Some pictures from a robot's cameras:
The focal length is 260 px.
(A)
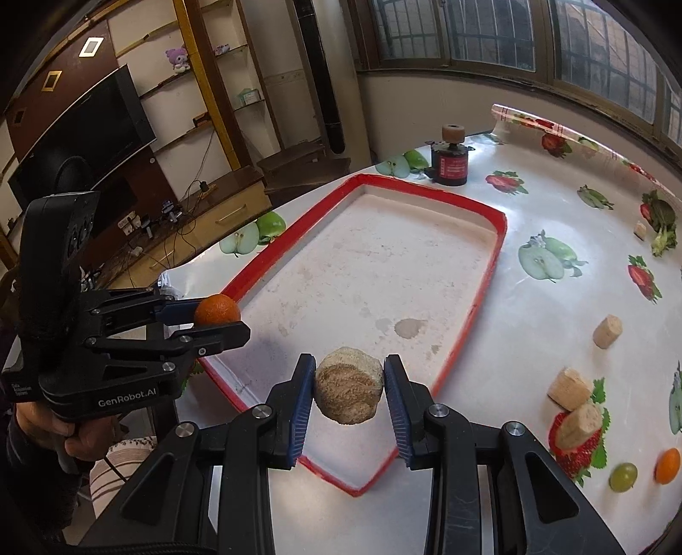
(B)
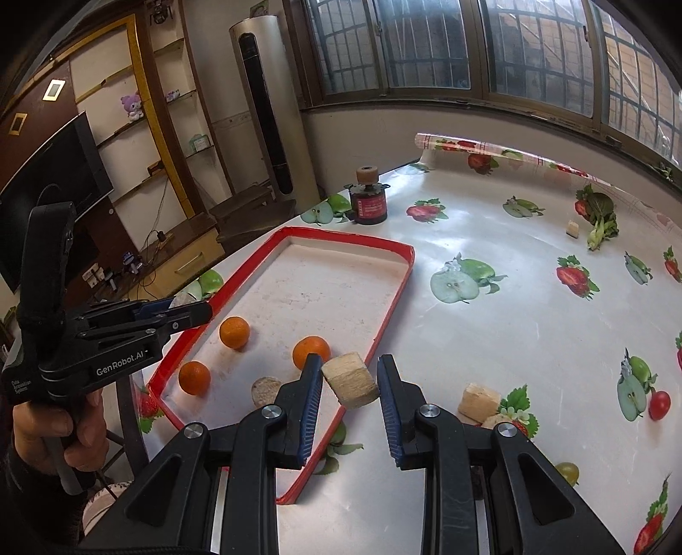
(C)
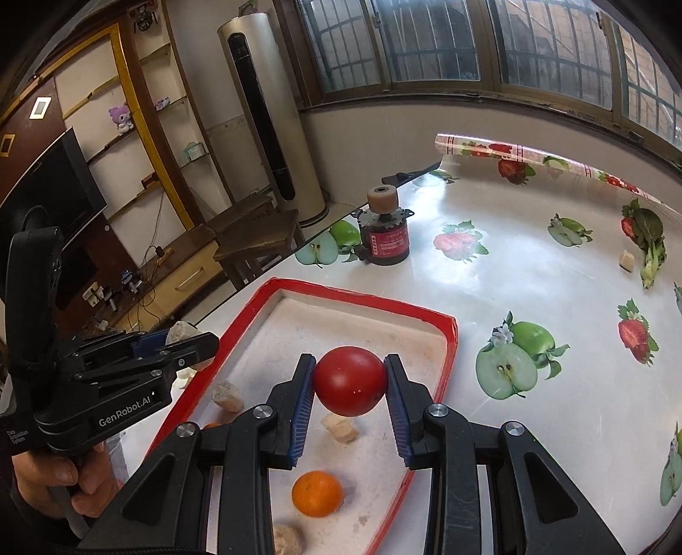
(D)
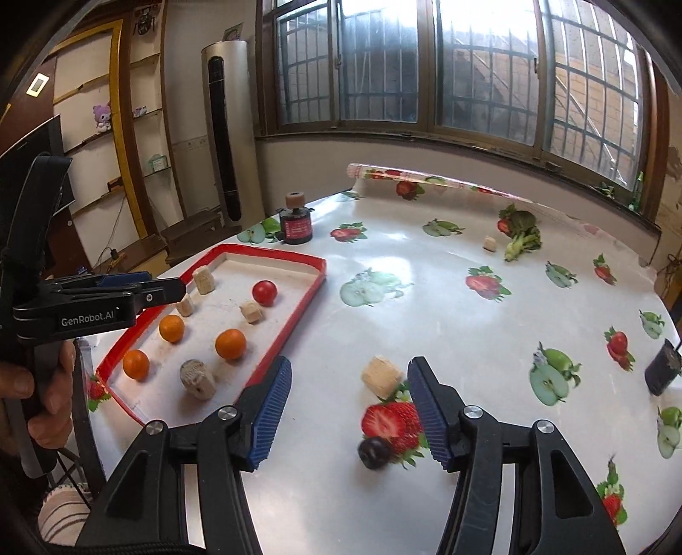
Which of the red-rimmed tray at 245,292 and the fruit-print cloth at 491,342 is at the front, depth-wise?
The fruit-print cloth
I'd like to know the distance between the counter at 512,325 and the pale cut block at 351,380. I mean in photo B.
About 21.8 cm
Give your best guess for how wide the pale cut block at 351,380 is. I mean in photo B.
About 1.8 cm
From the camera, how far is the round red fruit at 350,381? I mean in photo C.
About 10.2 cm
